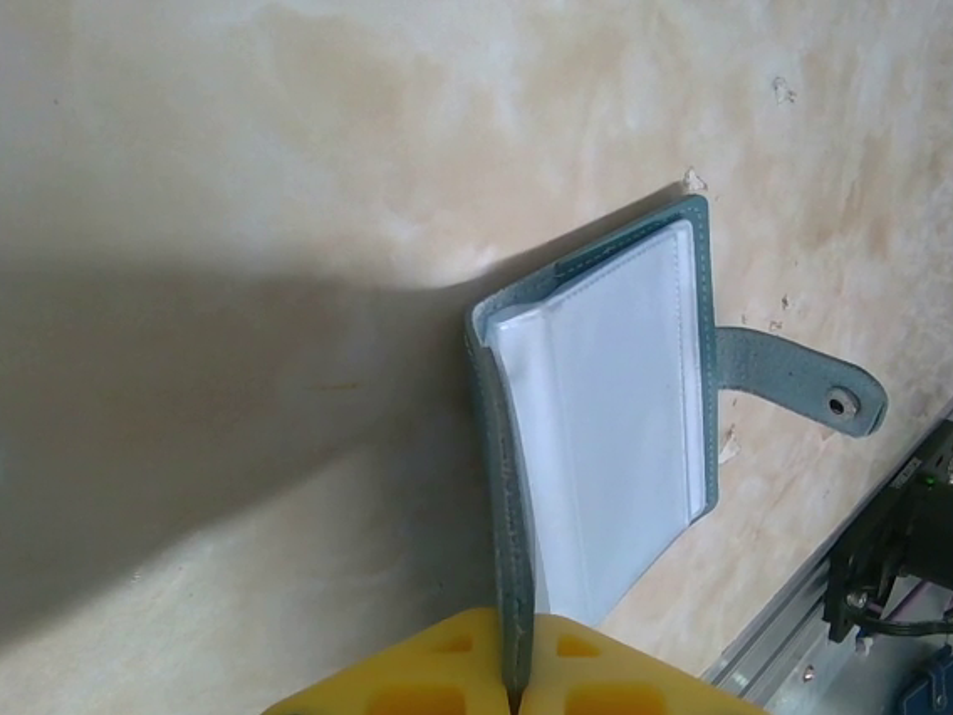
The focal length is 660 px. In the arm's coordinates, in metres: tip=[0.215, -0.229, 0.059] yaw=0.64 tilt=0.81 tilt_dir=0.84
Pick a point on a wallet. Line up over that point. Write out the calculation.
Wallet: at (601, 360)
Where the gripper would land: (339, 536)
Error right in the image ≈ 0.060 m
Error up in the image ≈ 0.027 m
Image right, in the arm's axes = (cos(yaw), sin(yaw)) = (cos(0.64), sin(0.64)) = (0.802, 0.597)
Image up, in the arm's axes = (-sin(yaw), cos(yaw)) = (-0.597, 0.802)
Move = error right × image right + error up × image up = 0.060 × (0.802, 0.597) + 0.027 × (-0.597, 0.802) = (0.032, 0.057) m
New position = tip + move = (0.215, -0.229) + (0.032, 0.057) = (0.247, -0.172) m
Distance to move = √(0.032² + 0.057²) = 0.065 m
Lined up before the move (within 0.02 m)? 0.065 ≥ 0.02, so no
